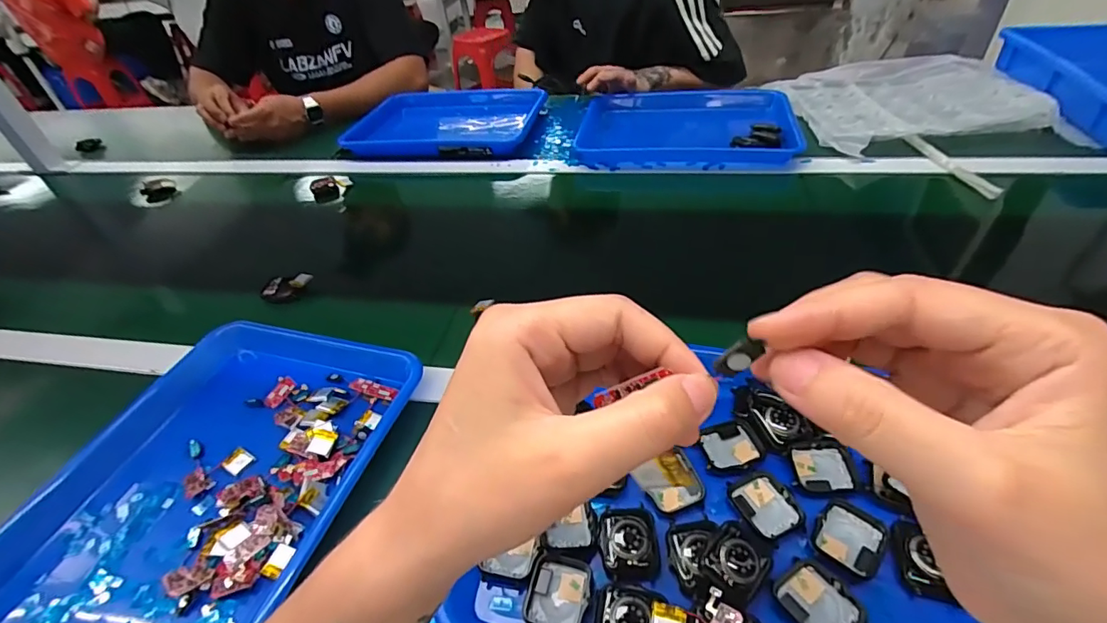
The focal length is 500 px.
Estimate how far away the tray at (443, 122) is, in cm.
93.0
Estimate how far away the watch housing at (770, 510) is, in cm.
33.1
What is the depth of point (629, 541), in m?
0.317
